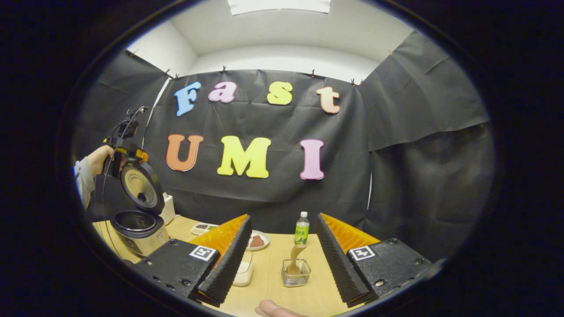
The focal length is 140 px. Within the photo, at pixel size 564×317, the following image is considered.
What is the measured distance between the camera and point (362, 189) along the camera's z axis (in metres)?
0.885

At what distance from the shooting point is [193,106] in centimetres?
85.6

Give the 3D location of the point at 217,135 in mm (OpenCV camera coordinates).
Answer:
(-470, -215, 927)

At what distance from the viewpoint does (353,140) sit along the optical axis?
96.2 cm

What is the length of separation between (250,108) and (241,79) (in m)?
0.364

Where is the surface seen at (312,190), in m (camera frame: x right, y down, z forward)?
(0.200, 0.218, 0.912)

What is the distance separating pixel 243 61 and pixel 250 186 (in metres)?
1.374

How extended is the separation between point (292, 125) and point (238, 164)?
19.28 inches

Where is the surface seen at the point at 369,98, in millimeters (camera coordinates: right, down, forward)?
(736, -610, 918)

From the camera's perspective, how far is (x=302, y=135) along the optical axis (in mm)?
984

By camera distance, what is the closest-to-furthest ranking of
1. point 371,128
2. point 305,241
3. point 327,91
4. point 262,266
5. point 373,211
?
point 262,266 → point 305,241 → point 373,211 → point 371,128 → point 327,91

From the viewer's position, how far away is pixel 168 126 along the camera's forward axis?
76.6cm

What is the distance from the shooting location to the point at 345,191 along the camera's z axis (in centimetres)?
89.9

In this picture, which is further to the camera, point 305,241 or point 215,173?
point 215,173

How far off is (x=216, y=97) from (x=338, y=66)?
1.357 m

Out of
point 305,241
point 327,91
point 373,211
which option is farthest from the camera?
point 327,91

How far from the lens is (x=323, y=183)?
0.920m

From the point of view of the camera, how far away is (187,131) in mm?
837

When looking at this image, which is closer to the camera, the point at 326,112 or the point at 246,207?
the point at 246,207

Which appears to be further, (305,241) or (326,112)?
(326,112)

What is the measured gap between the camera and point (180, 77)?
0.785 m

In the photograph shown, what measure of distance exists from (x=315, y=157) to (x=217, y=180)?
0.694m

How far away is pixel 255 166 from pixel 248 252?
621 millimetres
